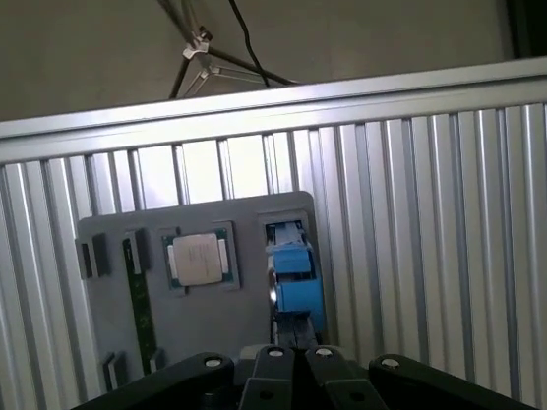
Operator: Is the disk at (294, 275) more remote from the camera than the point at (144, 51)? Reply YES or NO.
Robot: NO.
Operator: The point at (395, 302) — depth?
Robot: 34.9 centimetres.
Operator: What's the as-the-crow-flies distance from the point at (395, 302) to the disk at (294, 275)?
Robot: 18.4 centimetres.
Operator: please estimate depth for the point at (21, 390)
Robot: 34.2 centimetres.
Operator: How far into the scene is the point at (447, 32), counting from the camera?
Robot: 111.5 centimetres.
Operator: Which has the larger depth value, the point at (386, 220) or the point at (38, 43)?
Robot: The point at (38, 43).
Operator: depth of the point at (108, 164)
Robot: 33.5 centimetres.
